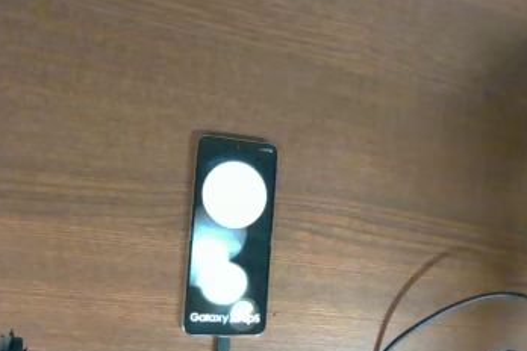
A ruler laid along the phone at 235,174 would read about 16.6 cm.
The phone at 235,174 is roughly 6.8 cm across.
The phone at 235,174 appears at a camera distance of 42.0 cm.
